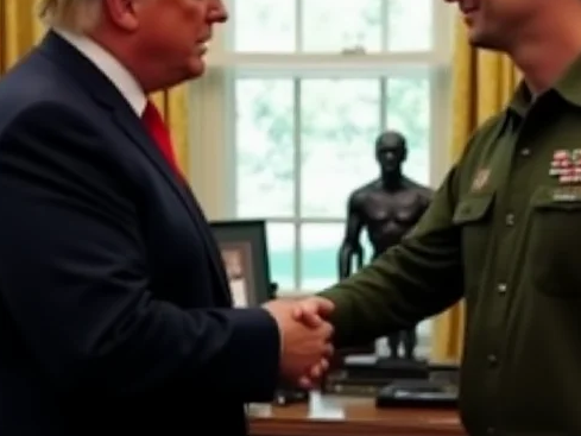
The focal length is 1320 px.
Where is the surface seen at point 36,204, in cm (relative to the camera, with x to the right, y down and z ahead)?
(-29, -1, 148)

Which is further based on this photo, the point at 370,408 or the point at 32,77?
the point at 370,408

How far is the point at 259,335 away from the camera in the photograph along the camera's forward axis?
162cm

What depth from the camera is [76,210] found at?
4.90 ft

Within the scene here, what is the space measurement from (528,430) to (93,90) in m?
0.67

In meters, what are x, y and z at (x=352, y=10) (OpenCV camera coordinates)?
(0.23, -0.79, 4.96)

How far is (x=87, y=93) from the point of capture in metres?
1.61

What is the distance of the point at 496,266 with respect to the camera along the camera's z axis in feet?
5.48

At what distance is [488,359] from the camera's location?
165cm

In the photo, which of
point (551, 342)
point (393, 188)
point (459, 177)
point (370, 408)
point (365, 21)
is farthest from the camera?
point (365, 21)

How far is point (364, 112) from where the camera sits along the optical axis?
498 centimetres

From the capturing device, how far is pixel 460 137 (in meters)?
4.54

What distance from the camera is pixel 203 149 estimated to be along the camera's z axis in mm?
5007

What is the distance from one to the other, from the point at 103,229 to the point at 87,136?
0.12 meters

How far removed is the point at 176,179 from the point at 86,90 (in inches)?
6.5

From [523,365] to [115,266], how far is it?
503 mm

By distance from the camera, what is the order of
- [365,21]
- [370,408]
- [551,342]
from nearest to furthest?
1. [551,342]
2. [370,408]
3. [365,21]

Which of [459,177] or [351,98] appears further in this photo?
[351,98]

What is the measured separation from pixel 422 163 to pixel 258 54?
2.45ft

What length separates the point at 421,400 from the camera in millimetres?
3252

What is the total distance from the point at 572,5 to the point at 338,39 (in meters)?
3.31

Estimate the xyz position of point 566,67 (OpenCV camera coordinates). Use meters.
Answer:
(0.35, -0.19, 1.68)

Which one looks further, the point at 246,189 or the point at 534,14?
the point at 246,189
